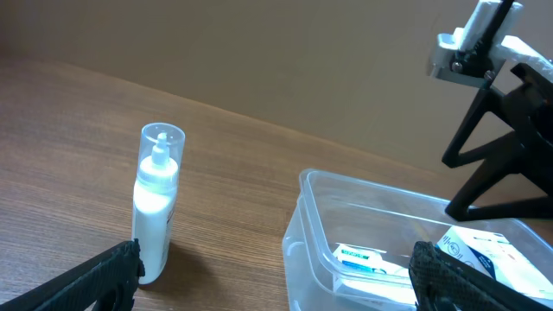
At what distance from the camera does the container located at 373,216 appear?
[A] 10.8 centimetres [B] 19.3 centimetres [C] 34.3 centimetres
C
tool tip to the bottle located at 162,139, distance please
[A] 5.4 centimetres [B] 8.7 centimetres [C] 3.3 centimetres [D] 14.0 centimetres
D
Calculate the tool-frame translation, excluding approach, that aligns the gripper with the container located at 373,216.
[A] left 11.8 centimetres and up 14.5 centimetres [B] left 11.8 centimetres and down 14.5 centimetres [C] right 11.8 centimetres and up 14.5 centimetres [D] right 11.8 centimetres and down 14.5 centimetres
D
